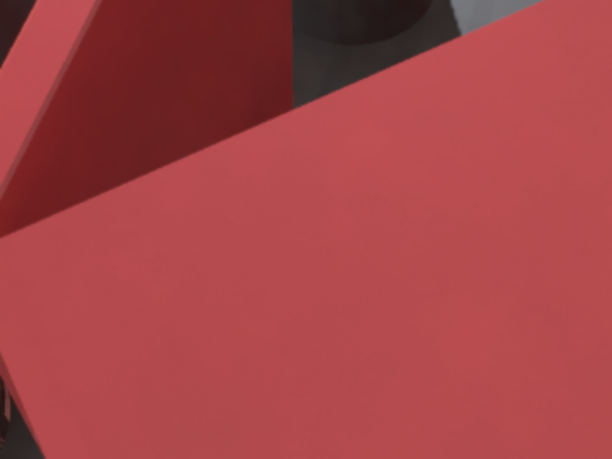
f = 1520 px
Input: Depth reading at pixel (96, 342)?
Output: 31.0 cm
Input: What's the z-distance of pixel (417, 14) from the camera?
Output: 75.2 cm
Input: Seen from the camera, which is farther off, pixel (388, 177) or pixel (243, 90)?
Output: Pixel (243, 90)
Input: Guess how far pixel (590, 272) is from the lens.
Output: 31.7 cm
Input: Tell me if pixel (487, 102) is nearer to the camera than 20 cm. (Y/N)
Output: N
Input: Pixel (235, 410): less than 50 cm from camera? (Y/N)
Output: Y
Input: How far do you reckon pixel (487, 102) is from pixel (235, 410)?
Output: 8.8 cm
